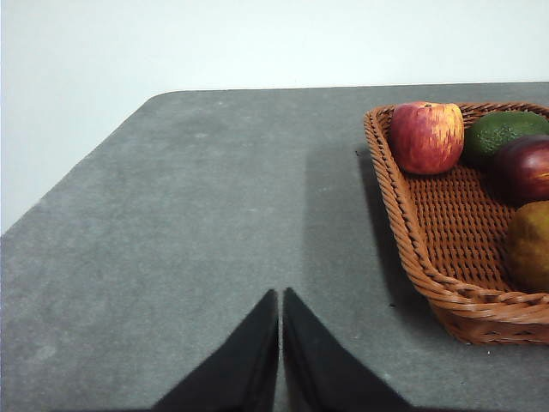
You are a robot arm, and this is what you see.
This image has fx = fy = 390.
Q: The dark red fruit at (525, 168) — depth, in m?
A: roughly 0.316m
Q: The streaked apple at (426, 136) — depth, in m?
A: roughly 0.358m
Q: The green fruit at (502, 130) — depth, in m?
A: roughly 0.367m
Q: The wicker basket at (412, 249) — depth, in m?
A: roughly 0.227m
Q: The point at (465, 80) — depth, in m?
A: roughly 0.699m
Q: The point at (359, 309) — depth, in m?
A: roughly 0.266m
